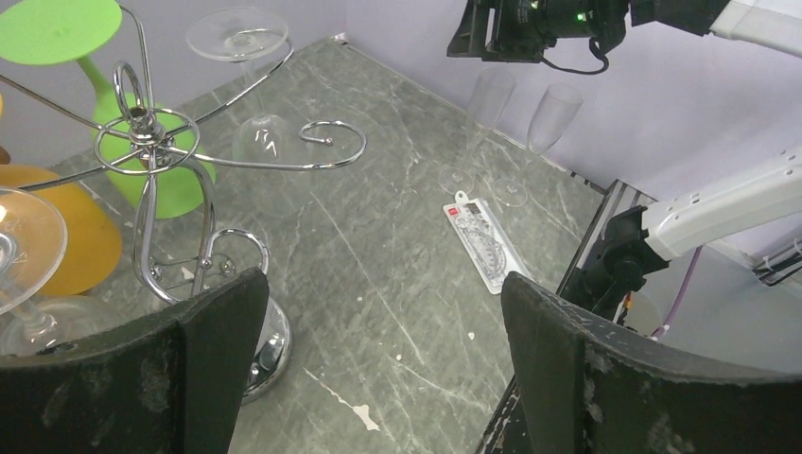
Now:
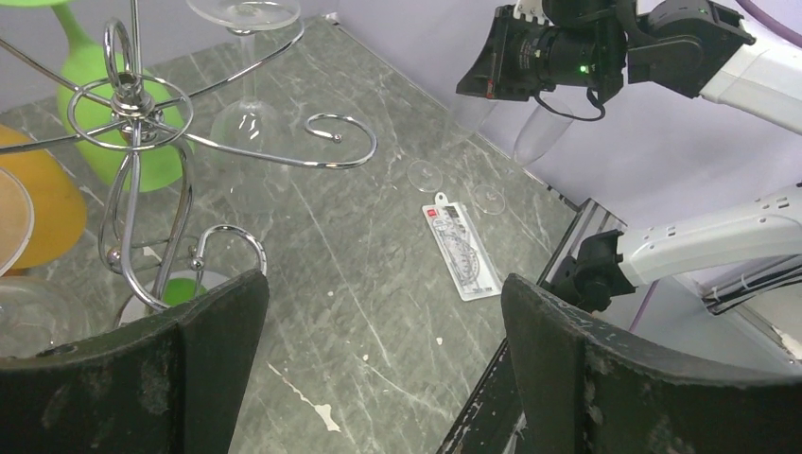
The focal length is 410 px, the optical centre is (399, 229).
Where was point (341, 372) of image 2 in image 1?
[376, 373]
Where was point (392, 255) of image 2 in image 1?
[416, 257]
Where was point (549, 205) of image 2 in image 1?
[573, 191]
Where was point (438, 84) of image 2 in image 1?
[452, 89]
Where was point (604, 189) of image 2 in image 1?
[630, 167]
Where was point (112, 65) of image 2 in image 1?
[122, 101]
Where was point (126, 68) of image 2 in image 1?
[137, 103]
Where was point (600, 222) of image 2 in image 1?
[630, 202]
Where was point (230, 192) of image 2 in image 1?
[258, 212]
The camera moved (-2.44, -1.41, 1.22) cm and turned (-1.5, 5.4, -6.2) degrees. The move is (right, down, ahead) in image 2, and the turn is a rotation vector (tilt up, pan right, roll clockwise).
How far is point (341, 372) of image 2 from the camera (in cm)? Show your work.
Match in image 1: (376, 373)
Lens distortion: small
Without the rotation = (376, 373) rotated by (1.5, -5.4, 6.2) degrees = (322, 357)
Shift in x = 322 - 341 = -19 px
Pixels from centre = 322 - 399 = -77 px
Depth = (focal length * move right - pixels from centre * move ahead) / shift = (410 * (-2.44) - (-77) * 1.22) / (-19) = (-1000.4 - (-93.94)) / (-19) = -906.46 / (-19) = 47.7 cm
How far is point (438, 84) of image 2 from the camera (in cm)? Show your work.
Match in image 1: (452, 89)
Lens distortion: small
Without the rotation = (452, 89) rotated by (1.5, -5.4, 6.2) degrees = (429, 83)
Shift in x = 429 - 438 = -9 px, too small to triangulate
Estimated depth: about 89.5 cm
